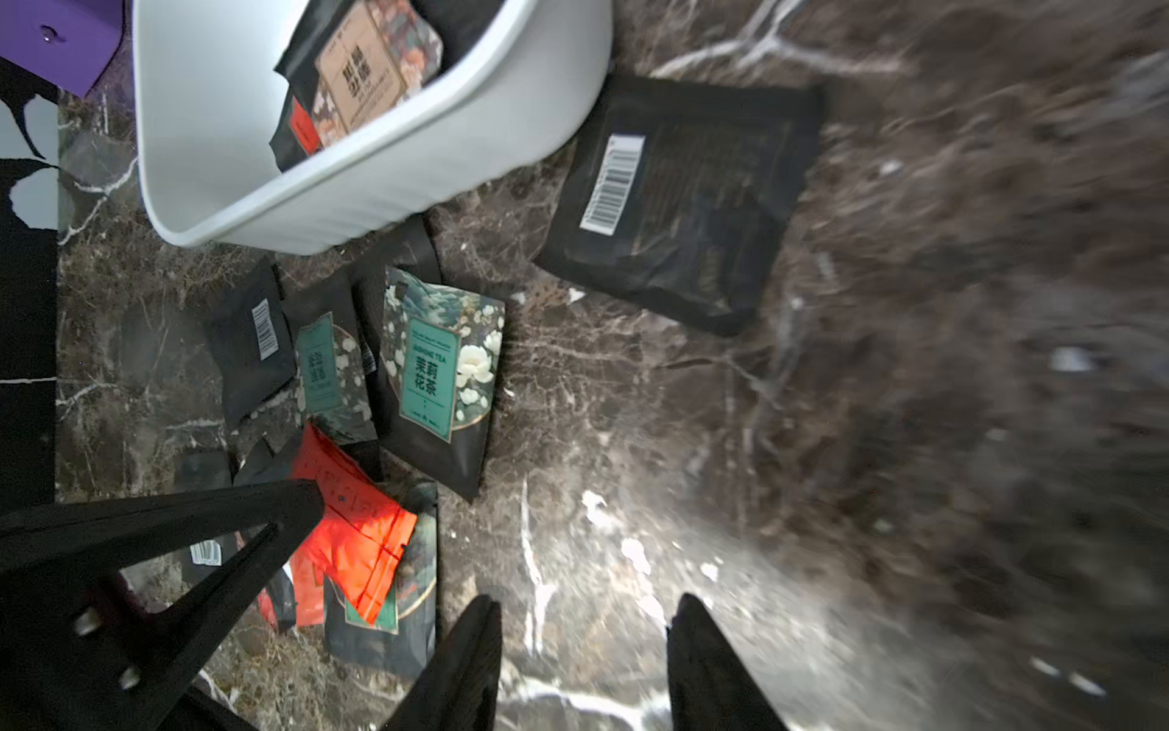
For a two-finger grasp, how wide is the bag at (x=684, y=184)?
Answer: approximately 3.4 inches
